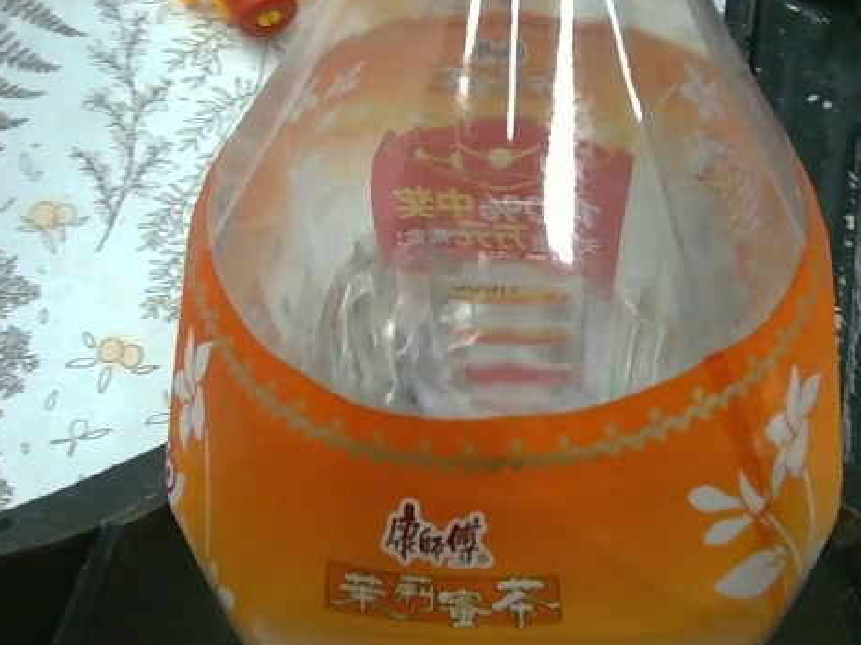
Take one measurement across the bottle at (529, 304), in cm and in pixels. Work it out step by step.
Real size ≈ 6.7 cm
Opposite edges: (183, 304), (832, 304)
Size in pixels = 832 - 183 = 649 px
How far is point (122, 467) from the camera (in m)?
0.093
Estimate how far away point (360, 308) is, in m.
0.066
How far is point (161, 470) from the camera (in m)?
0.093
